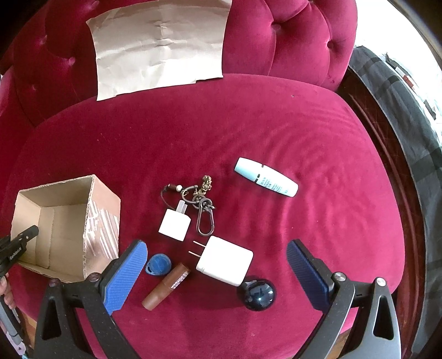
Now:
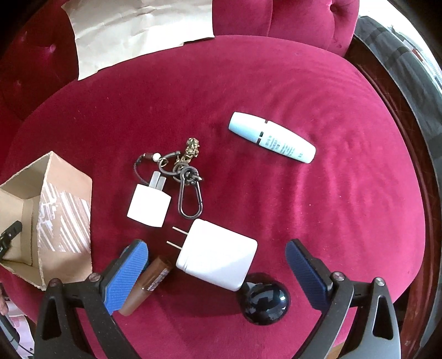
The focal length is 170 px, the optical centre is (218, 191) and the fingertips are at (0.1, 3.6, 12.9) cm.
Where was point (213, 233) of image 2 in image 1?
[224, 246]
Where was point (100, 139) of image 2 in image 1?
[126, 165]
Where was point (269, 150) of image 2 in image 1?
[263, 187]
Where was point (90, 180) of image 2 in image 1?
[119, 200]
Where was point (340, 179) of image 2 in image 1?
[318, 208]
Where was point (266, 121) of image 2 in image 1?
[262, 165]
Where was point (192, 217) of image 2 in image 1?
[207, 235]
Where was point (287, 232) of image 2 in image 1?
[275, 247]
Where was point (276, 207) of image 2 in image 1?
[267, 229]
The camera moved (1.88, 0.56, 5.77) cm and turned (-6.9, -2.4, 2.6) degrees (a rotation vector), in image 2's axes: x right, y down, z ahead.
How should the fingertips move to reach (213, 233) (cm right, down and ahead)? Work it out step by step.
Match in image 1: (224, 246)
Lens distortion: small
With the camera's turn undone = (224, 246) rotated by (6.9, 2.4, -2.6) degrees = (233, 224)
Disparity in x = 233 - 213 = 20 px
Pixels from centre = 233 - 218 = 15 px
Depth = (focal length * move right - pixels from centre * move ahead) / disparity = (170 * 1.88 - 15 * 5.77) / 20 = (319.6 - 86.55) / 20 = 233.05 / 20 = 11.7 cm
Right of the camera = (x - centre x) * depth / focal length = (213 - 218) * 11.7 / 170 = -0.3 cm
Down from the camera = (y - centre y) * depth / focal length = (233 - 191) * 11.7 / 170 = 2.9 cm
Offset = (right, down, depth) - fingertips = (-0.3, 2.9, 11.7) - (0.1, 3.6, 12.9) = (-0.4, -0.7, -1.2) cm
Between the fingers? yes
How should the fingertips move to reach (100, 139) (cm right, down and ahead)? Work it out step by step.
Match in image 1: (126, 165)
Lens distortion: too large to triangulate
Estimated depth ≈ 17.0 cm
Right of the camera ≈ -14.8 cm
Down from the camera ≈ -6.6 cm
Offset = (right, down, depth) - fingertips = (-14.8, -6.6, 17.0) - (0.1, 3.6, 12.9) = (-14.9, -10.2, 4.1) cm
Between the fingers? no
